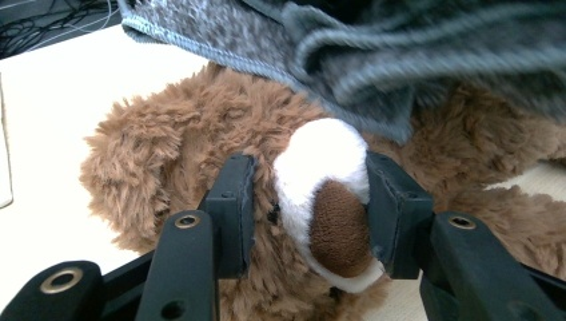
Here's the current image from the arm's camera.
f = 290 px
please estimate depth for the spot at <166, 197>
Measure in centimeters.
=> Approx. 10.3 cm.
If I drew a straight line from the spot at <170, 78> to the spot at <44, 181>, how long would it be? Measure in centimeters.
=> Approx. 14.0 cm.
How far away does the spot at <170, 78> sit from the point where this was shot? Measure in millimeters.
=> Approx. 291 mm.
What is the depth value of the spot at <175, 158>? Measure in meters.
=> Approx. 0.102 m.
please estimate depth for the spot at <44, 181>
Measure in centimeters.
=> Approx. 22.0 cm.
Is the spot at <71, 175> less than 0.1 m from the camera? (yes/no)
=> No.
